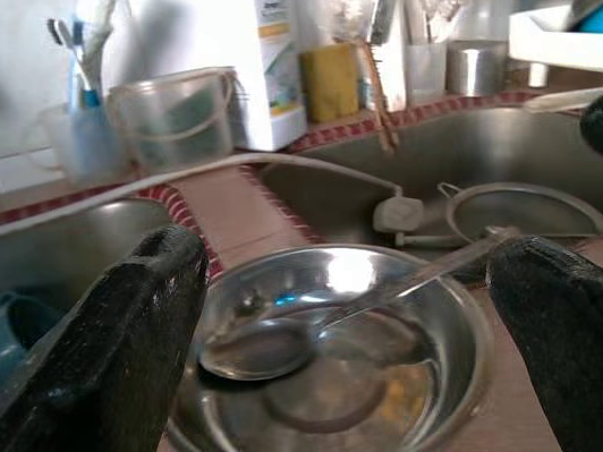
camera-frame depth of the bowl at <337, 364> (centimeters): 22.5
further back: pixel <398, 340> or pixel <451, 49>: pixel <451, 49>
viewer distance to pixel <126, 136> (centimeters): 45.6
